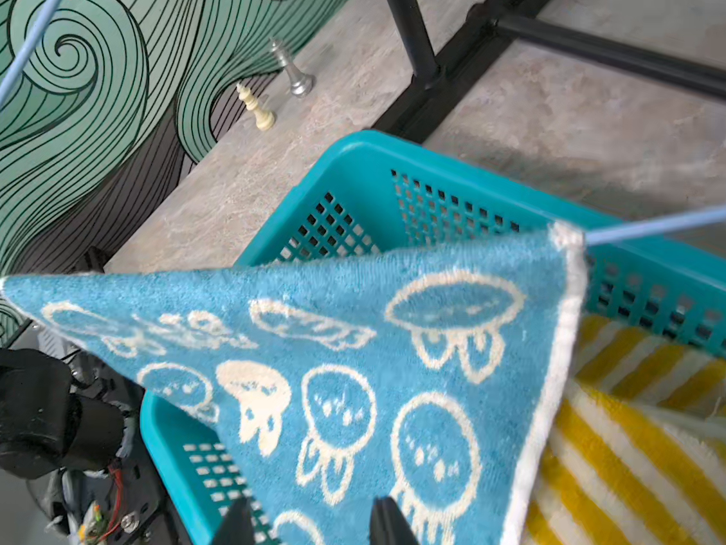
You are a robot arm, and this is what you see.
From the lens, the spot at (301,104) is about 21.8in away.
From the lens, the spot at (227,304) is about 6.7in away.
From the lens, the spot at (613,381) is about 9.5in away.
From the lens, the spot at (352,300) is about 6.3in away.
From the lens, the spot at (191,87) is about 23.3in away.
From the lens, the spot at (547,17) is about 17.7in away.
